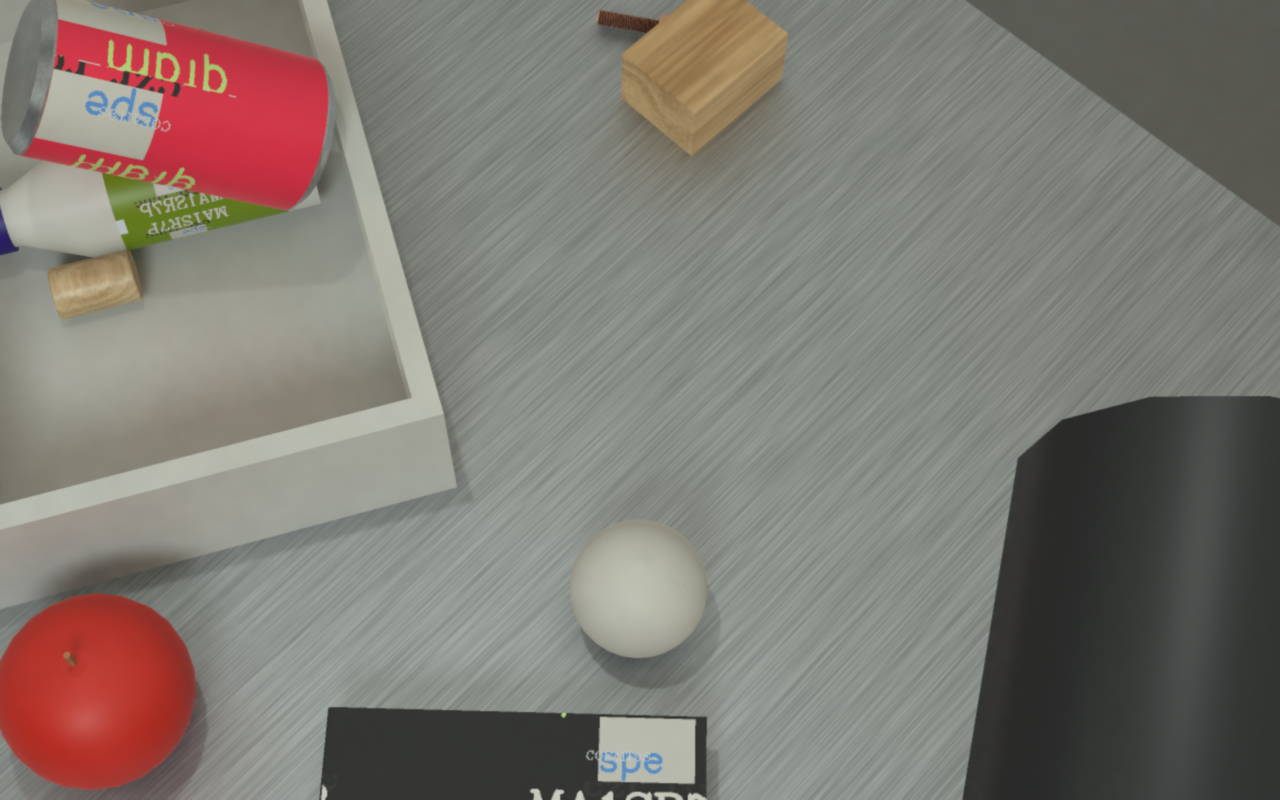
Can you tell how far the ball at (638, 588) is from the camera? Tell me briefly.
The camera is separated from the ball at (638, 588) by 74.8 centimetres.
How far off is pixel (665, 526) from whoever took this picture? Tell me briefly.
Pixel (665, 526) is at a depth of 77.2 centimetres.
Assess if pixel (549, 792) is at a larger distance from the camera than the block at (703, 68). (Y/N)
N
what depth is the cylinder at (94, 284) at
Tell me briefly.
The z-distance from the camera to the cylinder at (94, 284) is 83.8 centimetres.
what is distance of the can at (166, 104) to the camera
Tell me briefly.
The can at (166, 104) is at a depth of 74.7 centimetres.
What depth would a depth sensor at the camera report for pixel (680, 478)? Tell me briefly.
Relative to the camera, pixel (680, 478) sits at a depth of 82.9 centimetres.
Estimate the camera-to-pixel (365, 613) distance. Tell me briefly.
The estimated depth of pixel (365, 613) from the camera is 79.9 centimetres.
